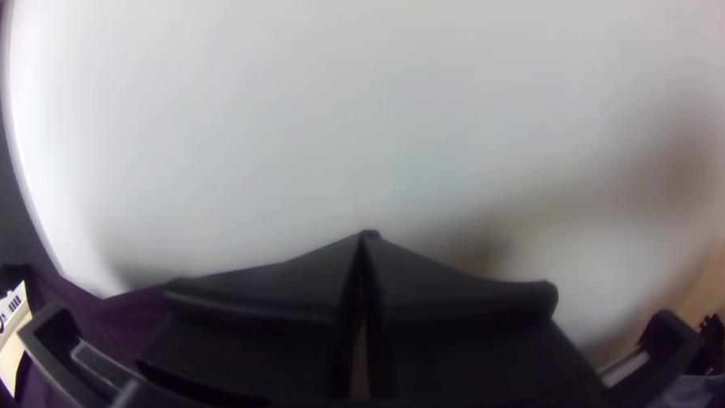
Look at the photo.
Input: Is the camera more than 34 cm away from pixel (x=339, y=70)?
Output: no
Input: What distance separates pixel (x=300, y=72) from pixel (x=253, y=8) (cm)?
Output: 5.4 cm
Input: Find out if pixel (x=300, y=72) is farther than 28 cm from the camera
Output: no
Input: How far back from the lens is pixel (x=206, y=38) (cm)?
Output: 14.0 cm
